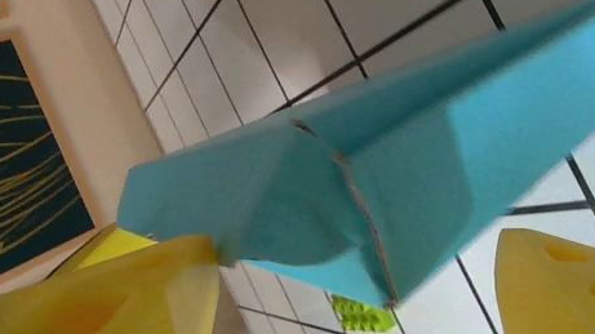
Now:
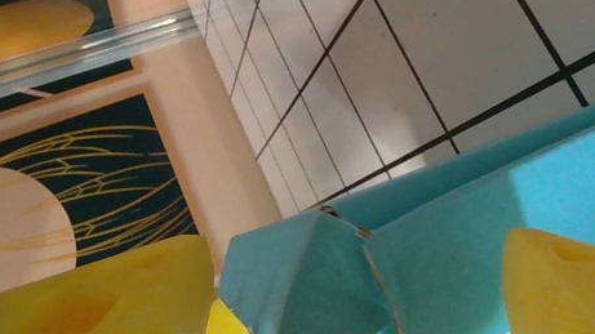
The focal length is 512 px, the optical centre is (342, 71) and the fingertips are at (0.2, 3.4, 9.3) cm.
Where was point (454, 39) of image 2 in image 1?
out of view
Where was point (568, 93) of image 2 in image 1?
[483, 11]
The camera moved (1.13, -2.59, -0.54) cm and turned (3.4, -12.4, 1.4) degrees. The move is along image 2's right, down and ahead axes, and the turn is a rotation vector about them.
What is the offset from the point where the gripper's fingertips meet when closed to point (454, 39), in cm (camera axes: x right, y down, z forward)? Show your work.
Same point in image 1: out of view, so can't triangulate
Depth by eye: about 25.6 cm
Right of the camera = (x - centre x) * depth / focal length = (454 - 342) * 25.6 / 512 = 5.6 cm
Down from the camera = (y - centre y) * depth / focal length = (39 - 71) * 25.6 / 512 = -1.6 cm
From the fingertips = (right, down, depth) - fingertips = (5.6, -1.6, 25.6) - (0.2, 3.4, 9.3) = (5.4, -5.0, 16.3) cm
Would closing now pinch that exact spot? no
